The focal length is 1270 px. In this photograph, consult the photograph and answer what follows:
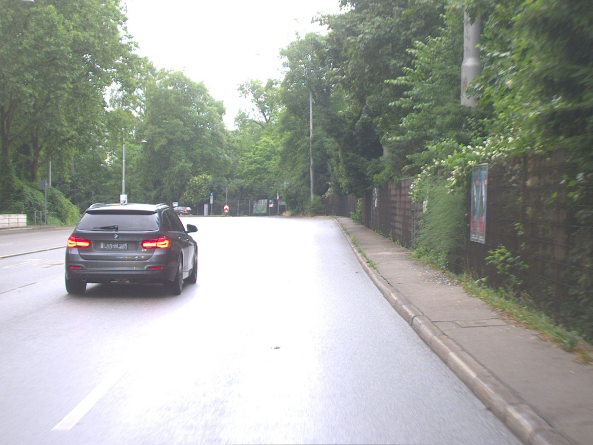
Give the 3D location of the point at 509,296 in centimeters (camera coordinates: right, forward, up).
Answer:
(271, 1612, -93)

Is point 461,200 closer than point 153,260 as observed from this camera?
No

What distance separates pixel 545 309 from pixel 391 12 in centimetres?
2819

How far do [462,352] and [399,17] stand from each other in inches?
1130

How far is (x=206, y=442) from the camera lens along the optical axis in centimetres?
812

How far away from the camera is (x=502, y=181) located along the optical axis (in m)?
18.5

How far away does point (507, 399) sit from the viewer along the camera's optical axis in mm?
9187

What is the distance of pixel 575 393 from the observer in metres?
9.15

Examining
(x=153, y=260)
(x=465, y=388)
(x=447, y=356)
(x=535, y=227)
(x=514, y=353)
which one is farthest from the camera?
(x=153, y=260)

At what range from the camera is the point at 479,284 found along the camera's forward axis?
1818cm

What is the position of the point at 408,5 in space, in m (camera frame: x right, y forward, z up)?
(3.47, 39.30, 6.69)

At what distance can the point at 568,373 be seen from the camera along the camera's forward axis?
1016 cm

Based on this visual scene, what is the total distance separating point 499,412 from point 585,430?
4.73 ft

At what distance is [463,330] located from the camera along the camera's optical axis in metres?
13.5

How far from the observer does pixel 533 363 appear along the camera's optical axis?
35.2ft

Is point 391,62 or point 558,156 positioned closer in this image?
point 558,156

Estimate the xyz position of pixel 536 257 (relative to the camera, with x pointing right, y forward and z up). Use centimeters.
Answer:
(294, 1551, -43)

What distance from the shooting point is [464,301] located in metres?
17.1

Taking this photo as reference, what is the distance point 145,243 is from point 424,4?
21.3m

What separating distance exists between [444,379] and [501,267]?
754cm

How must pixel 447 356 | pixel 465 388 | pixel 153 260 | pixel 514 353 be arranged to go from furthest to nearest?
pixel 153 260, pixel 447 356, pixel 514 353, pixel 465 388

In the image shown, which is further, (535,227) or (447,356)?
(535,227)

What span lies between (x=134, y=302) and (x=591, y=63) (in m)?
9.54
